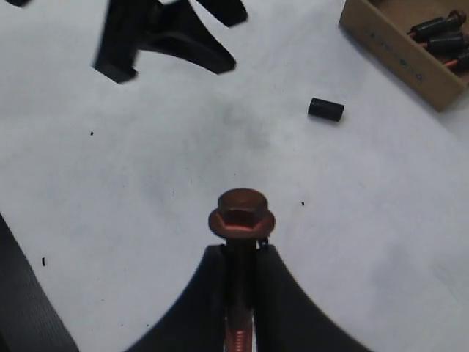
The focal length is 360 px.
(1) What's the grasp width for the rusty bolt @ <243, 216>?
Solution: 18 mm
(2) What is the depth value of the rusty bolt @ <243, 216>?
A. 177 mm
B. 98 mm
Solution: B
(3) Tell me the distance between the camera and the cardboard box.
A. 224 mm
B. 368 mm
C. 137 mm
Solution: B
